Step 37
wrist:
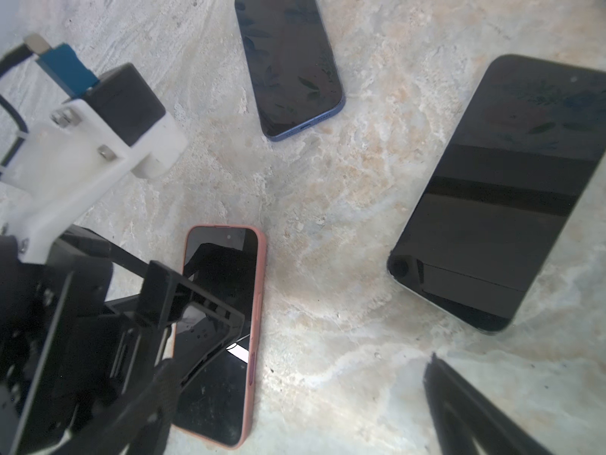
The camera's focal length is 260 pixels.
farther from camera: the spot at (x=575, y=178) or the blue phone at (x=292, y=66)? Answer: The blue phone at (x=292, y=66) is more distant.
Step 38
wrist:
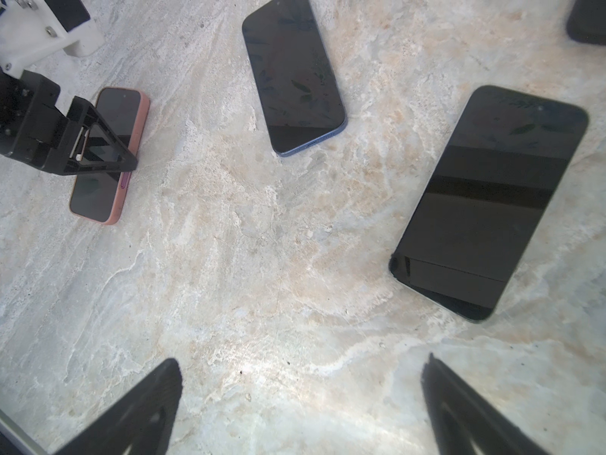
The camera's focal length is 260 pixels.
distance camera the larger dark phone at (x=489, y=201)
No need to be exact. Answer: The camera is 17 centimetres from the larger dark phone at (x=489, y=201).
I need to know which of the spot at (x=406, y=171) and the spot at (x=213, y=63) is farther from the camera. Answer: The spot at (x=213, y=63) is more distant.
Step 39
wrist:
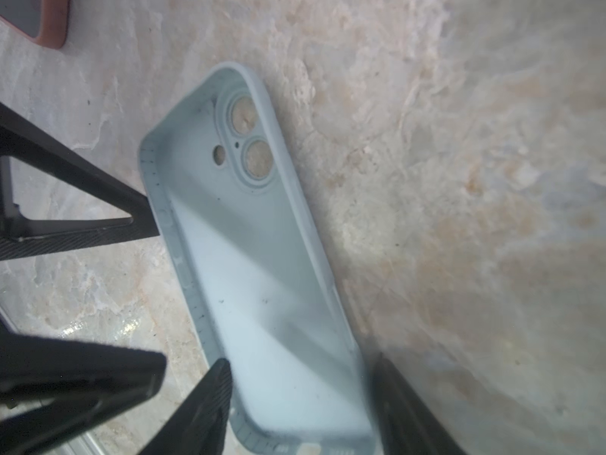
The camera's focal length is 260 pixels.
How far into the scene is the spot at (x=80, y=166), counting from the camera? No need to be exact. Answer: It's 11 centimetres away.
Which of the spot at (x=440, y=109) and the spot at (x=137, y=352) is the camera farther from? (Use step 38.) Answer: The spot at (x=137, y=352) is the more distant one.
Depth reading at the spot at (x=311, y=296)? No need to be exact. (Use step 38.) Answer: It's 21 centimetres away.
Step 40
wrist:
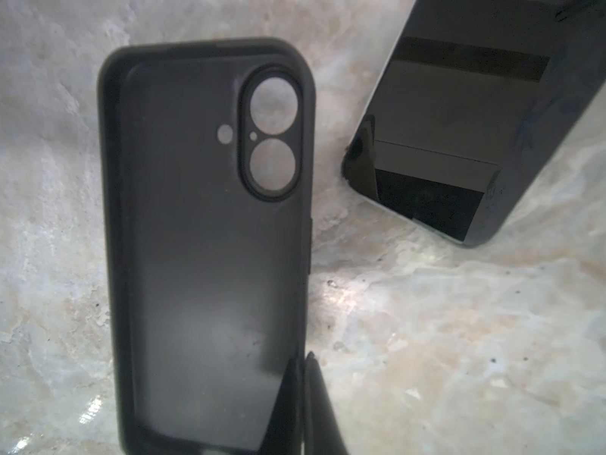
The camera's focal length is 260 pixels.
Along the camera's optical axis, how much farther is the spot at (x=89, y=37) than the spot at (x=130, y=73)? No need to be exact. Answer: About 3 centimetres.
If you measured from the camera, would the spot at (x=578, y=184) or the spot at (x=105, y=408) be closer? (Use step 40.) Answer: The spot at (x=578, y=184), it seems.
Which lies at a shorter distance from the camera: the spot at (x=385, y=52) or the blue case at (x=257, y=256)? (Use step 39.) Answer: The spot at (x=385, y=52) is in front.
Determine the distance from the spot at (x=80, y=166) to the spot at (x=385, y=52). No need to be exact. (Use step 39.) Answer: Around 12 centimetres.
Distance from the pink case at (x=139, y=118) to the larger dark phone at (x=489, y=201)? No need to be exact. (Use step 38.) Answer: The distance is about 35 centimetres.
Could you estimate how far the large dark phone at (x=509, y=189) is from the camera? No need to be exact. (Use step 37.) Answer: It's roughly 14 centimetres from the lens.
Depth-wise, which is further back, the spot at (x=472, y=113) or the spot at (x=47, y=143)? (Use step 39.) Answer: The spot at (x=47, y=143) is further.
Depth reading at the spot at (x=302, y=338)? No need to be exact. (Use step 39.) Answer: That's 11 centimetres.
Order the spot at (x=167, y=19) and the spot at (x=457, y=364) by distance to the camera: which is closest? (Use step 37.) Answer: Should be the spot at (x=457, y=364).
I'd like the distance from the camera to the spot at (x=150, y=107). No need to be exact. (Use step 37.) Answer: Approximately 13 centimetres.
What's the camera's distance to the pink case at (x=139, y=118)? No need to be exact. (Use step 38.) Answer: I'd estimate 29 centimetres.
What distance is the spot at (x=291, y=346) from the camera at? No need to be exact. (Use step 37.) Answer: That's 18 centimetres.
